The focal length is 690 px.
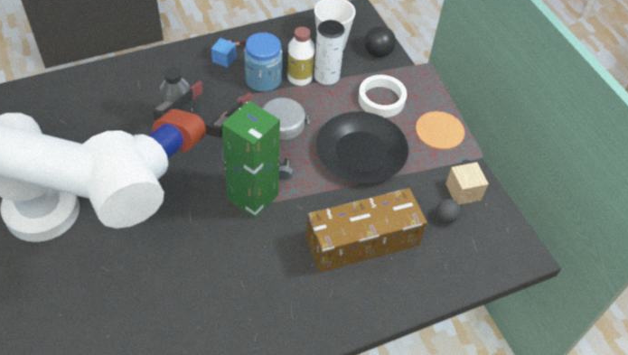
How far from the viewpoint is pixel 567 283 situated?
1.60 meters

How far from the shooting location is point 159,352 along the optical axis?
41.67 inches

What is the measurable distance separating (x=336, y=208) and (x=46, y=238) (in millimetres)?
489

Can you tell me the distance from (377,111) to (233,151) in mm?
374

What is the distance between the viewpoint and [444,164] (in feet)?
4.30

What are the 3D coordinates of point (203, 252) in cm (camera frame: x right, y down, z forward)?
(-18.7, 12.7, 116.9)

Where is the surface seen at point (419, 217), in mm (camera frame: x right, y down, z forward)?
(176, 66, 1145)

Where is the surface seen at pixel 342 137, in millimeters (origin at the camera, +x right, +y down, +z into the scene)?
(54, -77, 1333)

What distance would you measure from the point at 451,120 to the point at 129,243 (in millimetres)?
661

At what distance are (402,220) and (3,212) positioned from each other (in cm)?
66.7

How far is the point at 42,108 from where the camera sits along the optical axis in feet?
4.40

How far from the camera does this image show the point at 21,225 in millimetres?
1141

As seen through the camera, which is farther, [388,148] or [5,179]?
[388,148]

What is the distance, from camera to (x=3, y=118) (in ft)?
3.48

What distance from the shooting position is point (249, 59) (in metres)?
1.34

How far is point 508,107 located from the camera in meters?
1.61

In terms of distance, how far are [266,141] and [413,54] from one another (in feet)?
5.52

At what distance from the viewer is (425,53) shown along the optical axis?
2657 millimetres

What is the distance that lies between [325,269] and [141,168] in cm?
36.9
